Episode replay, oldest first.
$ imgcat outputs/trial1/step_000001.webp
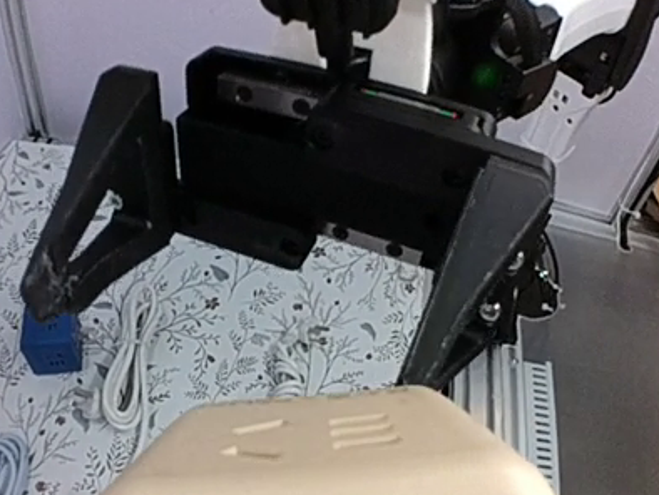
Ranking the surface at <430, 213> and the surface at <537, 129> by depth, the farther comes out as the surface at <537, 129>.
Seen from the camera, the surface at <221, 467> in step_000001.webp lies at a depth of 6.0 centimeters.
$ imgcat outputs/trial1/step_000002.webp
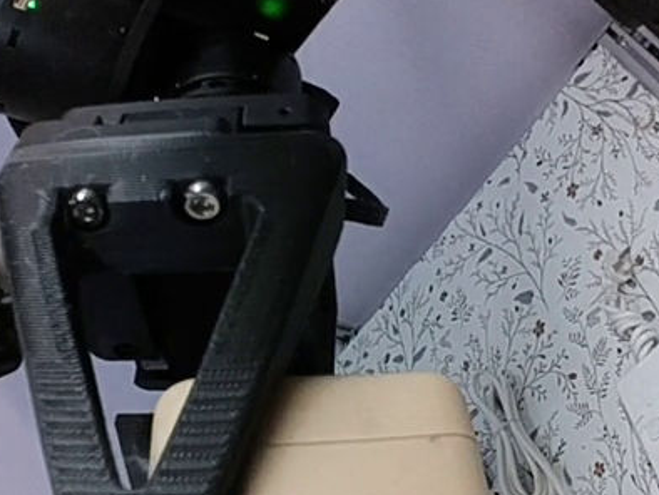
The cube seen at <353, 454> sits 8.3 centimeters from the camera.
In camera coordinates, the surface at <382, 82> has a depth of 74.9 centimeters.
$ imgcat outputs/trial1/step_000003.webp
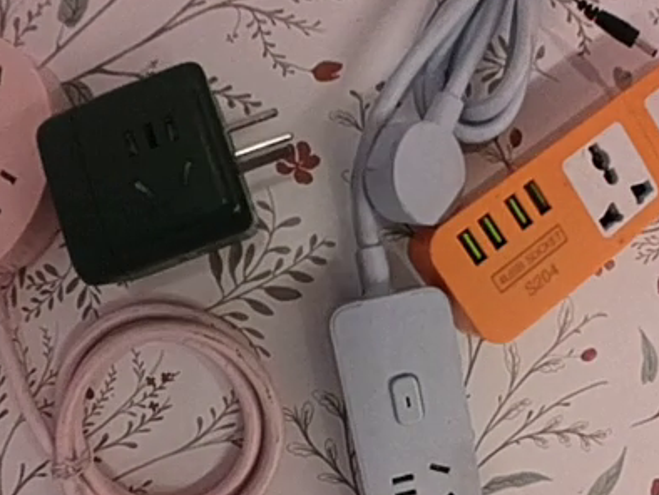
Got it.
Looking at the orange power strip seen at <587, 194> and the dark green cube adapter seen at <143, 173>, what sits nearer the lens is the dark green cube adapter.
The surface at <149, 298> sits 21.6 centimeters from the camera.
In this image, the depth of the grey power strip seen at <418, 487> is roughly 19.4 centimeters.
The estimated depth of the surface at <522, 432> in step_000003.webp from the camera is 22.6 centimeters.
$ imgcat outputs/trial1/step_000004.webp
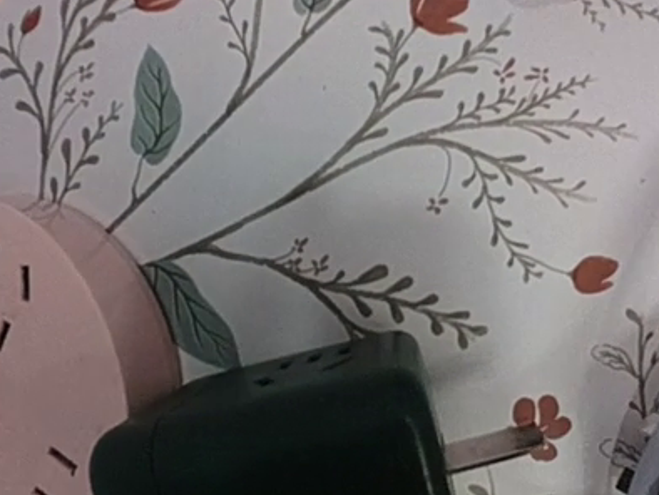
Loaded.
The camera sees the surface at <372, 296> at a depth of 13.2 centimeters.
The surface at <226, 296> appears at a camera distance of 13.7 centimeters.
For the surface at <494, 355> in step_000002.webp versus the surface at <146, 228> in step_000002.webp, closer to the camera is the surface at <146, 228> in step_000002.webp.
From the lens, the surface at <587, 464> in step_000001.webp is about 58.0 centimeters away.
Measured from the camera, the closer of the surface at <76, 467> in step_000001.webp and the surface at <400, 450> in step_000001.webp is the surface at <400, 450> in step_000001.webp.
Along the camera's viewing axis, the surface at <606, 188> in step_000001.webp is 85.7 centimeters out.
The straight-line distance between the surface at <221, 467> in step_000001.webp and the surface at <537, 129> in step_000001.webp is 53.4 centimeters.
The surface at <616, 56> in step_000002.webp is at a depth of 60.0 centimeters.
